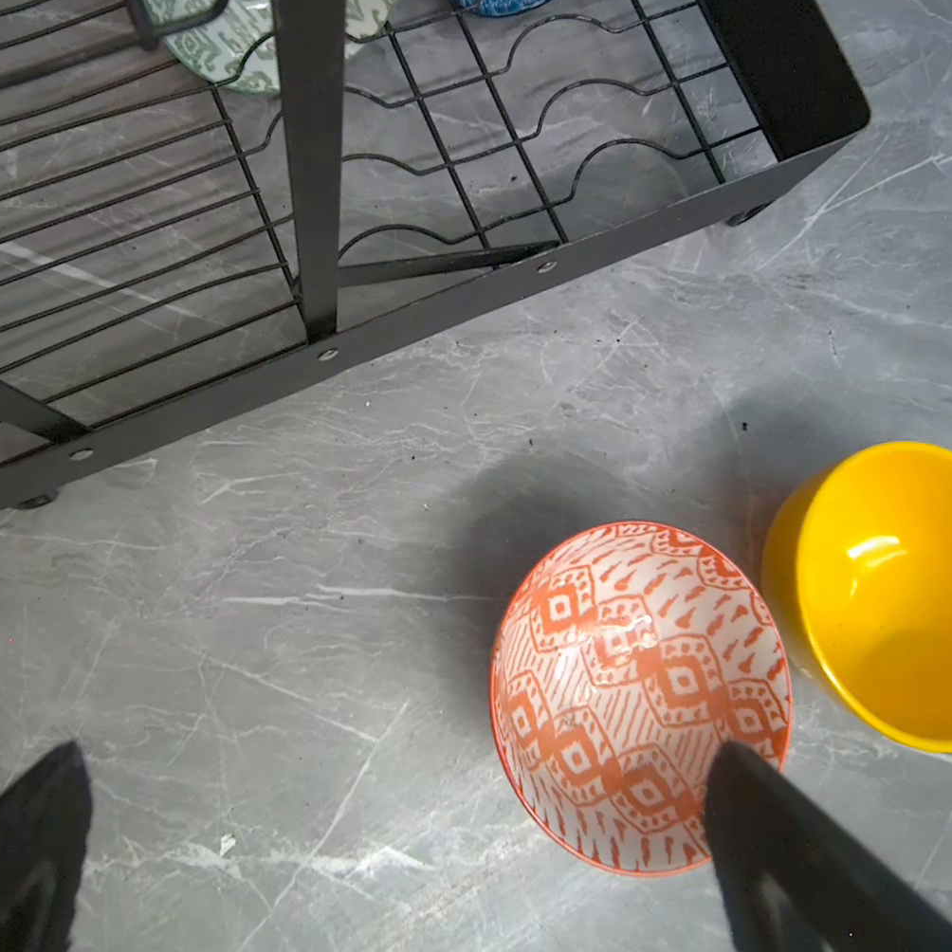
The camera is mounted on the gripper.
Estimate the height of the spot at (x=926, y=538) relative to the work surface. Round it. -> About 0.03 m.
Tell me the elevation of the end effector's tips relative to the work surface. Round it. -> About 0.19 m.
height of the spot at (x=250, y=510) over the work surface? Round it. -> About 0.00 m.
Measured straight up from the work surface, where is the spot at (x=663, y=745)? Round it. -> About 0.02 m.
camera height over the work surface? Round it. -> About 0.29 m.
